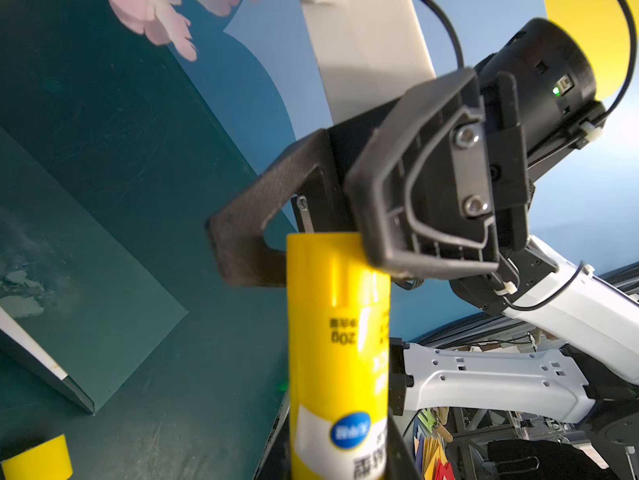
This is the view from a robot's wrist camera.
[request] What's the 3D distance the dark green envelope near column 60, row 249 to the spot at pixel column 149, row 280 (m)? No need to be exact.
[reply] Taking depth into account, the dark green envelope near column 60, row 249 and the spot at pixel column 149, row 280 are 0.07 metres apart.
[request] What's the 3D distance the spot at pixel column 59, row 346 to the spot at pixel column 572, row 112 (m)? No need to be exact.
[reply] Taking depth into account, the spot at pixel column 59, row 346 and the spot at pixel column 572, row 112 are 0.36 metres apart.
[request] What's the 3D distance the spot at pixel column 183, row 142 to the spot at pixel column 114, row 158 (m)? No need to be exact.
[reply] Taking depth into account, the spot at pixel column 183, row 142 and the spot at pixel column 114, row 158 are 0.11 metres apart.
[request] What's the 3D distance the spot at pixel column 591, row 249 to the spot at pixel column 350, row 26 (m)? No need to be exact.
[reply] Taking depth into account, the spot at pixel column 591, row 249 and the spot at pixel column 350, row 26 are 0.65 metres apart.
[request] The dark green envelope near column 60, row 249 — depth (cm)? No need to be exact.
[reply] From the viewpoint of this photo, the dark green envelope near column 60, row 249 is 23 centimetres away.
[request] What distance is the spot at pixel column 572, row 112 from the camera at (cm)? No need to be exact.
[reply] The distance between the lens and the spot at pixel column 572, row 112 is 15 centimetres.
